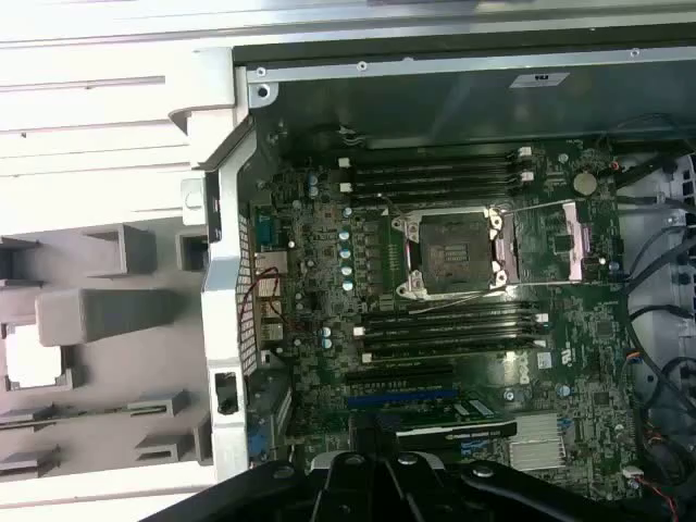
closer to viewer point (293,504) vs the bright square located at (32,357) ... point (293,504)
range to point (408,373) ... 35.7 cm
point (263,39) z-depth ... 38.3 cm
